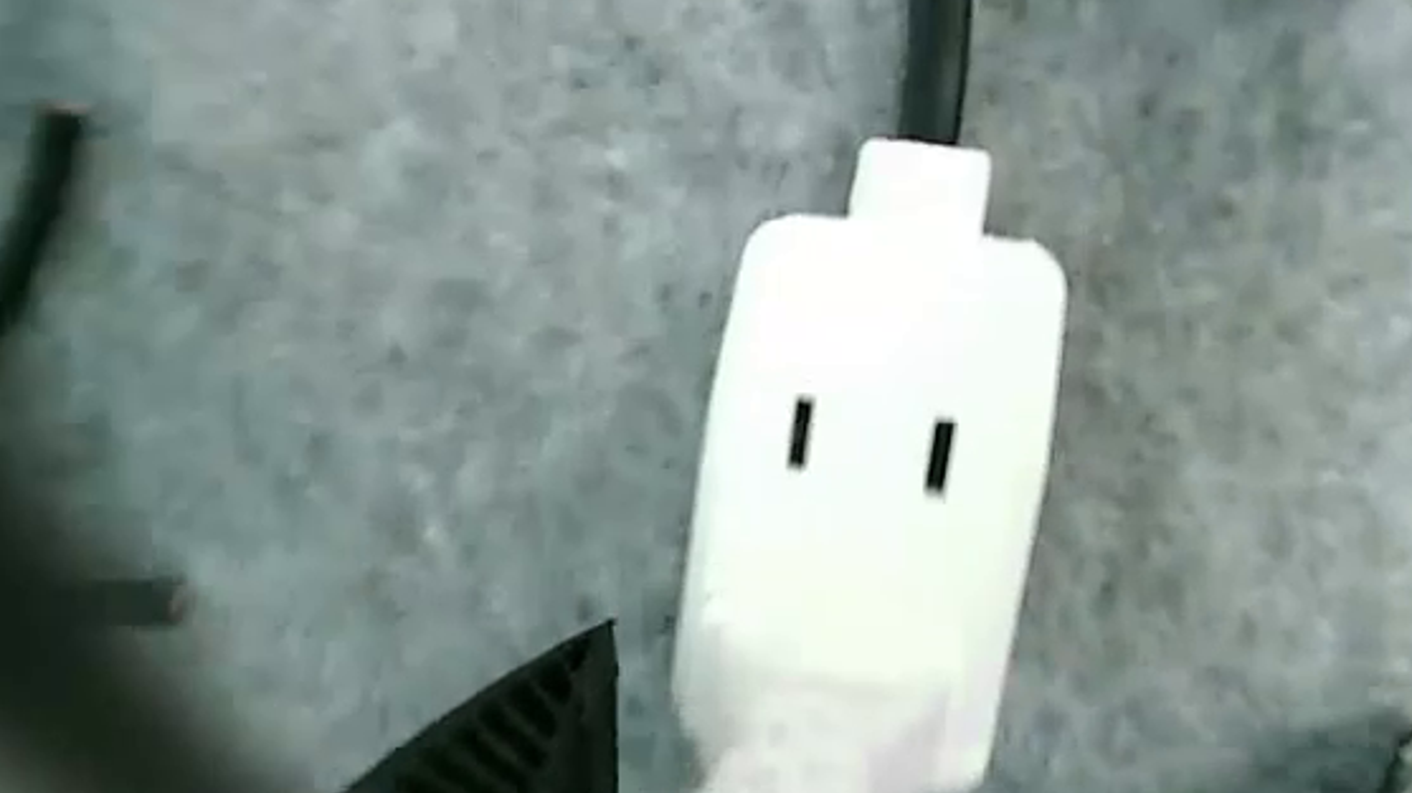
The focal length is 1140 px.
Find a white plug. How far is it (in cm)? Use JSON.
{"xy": [891, 355], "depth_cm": 9.9}
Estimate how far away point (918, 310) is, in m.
0.10
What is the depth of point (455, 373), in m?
0.12
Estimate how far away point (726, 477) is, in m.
0.10
